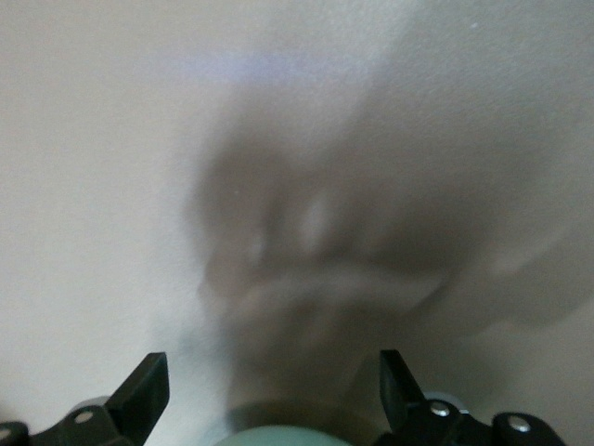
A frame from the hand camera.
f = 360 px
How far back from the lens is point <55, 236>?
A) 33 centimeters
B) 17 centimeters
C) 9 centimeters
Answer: B
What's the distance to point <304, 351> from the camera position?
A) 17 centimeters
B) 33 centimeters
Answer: A
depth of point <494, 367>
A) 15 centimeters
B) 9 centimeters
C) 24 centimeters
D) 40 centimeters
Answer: A
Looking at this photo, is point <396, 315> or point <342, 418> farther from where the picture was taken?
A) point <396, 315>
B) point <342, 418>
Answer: B
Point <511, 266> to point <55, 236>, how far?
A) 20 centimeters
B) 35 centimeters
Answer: A
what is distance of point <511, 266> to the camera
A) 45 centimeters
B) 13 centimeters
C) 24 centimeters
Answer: B
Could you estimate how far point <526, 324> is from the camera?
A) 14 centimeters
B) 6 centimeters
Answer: A
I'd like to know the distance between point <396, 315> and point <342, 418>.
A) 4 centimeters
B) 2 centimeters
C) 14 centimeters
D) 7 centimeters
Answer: D
